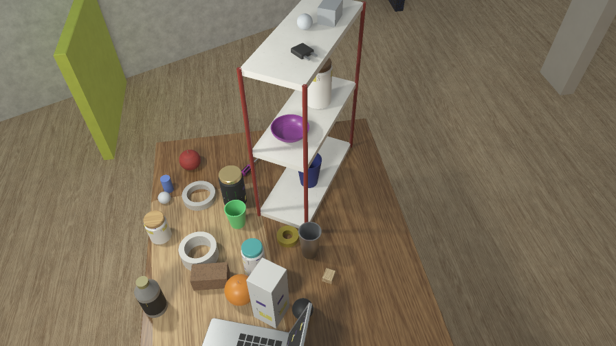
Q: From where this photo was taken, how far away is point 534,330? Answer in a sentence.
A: It's about 2.10 metres away.
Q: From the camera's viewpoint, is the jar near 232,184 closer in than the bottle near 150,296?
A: No
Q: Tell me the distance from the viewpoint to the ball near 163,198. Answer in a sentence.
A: The depth is 1.45 metres.
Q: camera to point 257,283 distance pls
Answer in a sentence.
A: I'd estimate 1.06 metres.
